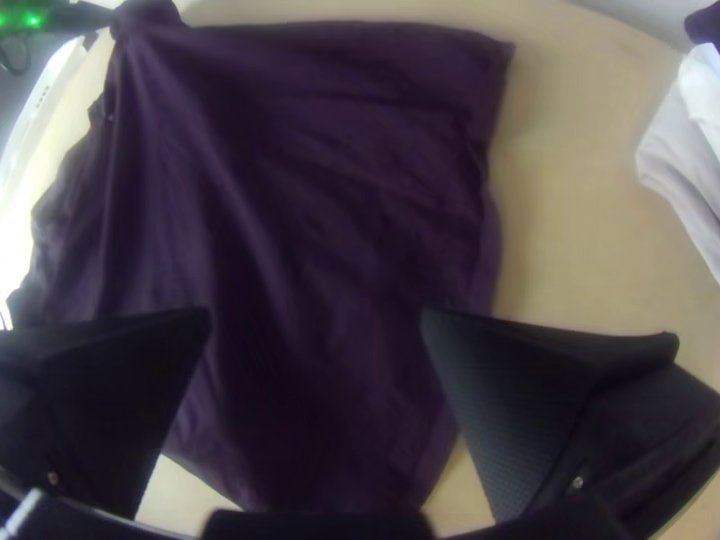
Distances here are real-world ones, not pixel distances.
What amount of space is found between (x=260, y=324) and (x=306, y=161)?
111mm

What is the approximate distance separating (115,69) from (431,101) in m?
0.362

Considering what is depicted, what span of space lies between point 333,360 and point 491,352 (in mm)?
149

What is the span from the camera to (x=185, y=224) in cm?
22.1

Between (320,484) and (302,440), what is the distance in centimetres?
3.4

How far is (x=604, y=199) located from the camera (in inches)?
7.29

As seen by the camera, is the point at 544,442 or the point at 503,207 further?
the point at 503,207

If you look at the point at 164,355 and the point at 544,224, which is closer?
the point at 164,355

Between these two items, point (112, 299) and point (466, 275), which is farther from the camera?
point (112, 299)

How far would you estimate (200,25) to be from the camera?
1.053ft

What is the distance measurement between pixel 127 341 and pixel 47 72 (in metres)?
1.176

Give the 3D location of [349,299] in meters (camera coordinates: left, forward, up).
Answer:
(0.006, 0.205, -0.018)

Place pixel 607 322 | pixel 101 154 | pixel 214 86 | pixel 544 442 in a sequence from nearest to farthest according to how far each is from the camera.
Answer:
pixel 544 442 < pixel 607 322 < pixel 214 86 < pixel 101 154

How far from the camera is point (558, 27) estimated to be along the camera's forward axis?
205mm

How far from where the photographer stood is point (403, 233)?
19.1cm

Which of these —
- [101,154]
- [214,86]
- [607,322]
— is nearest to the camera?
[607,322]

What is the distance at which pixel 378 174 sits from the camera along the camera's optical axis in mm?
197

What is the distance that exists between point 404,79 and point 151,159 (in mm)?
216

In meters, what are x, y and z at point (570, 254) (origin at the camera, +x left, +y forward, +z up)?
(-0.134, 0.189, 0.006)

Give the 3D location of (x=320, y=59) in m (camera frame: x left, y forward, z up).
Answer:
(0.026, 0.216, 0.153)

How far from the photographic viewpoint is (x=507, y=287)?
0.197 metres

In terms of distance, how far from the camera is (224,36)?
0.248m

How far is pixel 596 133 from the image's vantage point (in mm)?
191
